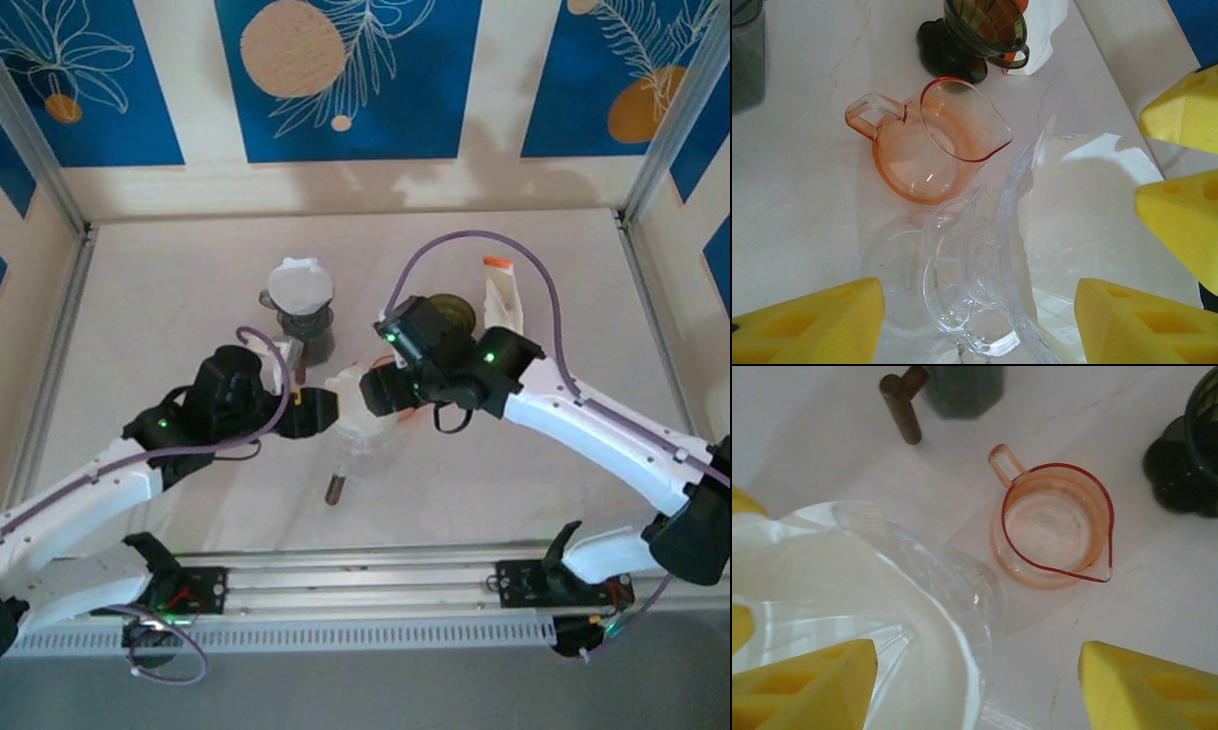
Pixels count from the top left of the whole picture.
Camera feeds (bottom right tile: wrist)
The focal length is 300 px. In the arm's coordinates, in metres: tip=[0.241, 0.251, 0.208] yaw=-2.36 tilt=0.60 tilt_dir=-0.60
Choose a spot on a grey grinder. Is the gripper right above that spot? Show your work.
Grey grinder: pixel (964, 381)
Spot straight below the gripper: (1001, 607)
Gap right in the picture ≈ -0.028 m
Gap up in the picture ≈ 0.193 m
Picture right, in the arm's axes = (cos(yaw), sin(yaw)) = (cos(-2.36), sin(-2.36)) = (-0.710, -0.704)
Picture up, in the arm's axes = (-sin(yaw), cos(yaw)) = (0.704, -0.710)
Move = gap right * picture right + gap up * picture up = -0.028 * (-0.710, -0.704) + 0.193 * (0.704, -0.710) = (0.156, -0.117) m
Goal = tip + move = (0.241, 0.251) + (0.156, -0.117) = (0.397, 0.134) m
Distance to move = sqrt(0.156^2 + (-0.117)^2) = 0.195 m
Lined up (within 0.02 m)? 0.195 >= 0.02, so no
